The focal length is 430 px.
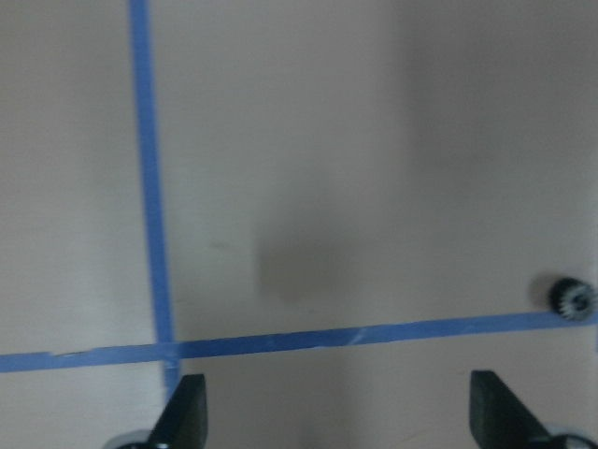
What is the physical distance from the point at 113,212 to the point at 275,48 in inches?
4.74

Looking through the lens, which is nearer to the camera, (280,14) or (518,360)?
(280,14)

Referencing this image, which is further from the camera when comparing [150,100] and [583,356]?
[583,356]

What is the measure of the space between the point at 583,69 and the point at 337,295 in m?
0.176

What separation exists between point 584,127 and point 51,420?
33.2 centimetres

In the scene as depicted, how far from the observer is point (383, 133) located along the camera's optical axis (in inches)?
8.98

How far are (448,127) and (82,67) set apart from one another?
191mm

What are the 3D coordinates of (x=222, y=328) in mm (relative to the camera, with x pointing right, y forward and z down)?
(-43, 237, 56)

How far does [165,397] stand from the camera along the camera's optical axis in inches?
9.46

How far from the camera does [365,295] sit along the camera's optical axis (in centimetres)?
23.7

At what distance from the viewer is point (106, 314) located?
0.235 m

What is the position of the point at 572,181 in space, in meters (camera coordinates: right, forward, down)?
(0.146, 0.233, -0.024)

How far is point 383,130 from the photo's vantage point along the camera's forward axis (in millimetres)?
228

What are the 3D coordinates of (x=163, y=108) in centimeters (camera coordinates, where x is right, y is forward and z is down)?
(-7.1, 22.4, -6.1)

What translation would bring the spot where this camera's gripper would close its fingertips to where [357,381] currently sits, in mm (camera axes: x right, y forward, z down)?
(19, 82, 29)

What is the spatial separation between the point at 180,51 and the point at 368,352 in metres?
0.188

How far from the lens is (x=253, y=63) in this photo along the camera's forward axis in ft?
0.730

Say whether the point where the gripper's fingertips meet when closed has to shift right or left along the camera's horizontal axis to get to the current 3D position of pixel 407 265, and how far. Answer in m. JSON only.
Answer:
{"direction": "right", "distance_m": 0.045}

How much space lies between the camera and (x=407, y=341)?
24.0cm

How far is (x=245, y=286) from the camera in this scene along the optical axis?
235 millimetres

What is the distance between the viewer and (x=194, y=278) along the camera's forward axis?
0.234m

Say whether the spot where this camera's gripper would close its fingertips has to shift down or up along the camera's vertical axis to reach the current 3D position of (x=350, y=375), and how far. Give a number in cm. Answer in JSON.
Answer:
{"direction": "down", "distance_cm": 2.6}

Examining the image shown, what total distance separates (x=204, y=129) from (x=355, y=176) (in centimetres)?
8.3

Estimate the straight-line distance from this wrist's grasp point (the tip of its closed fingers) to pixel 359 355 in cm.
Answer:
8.4
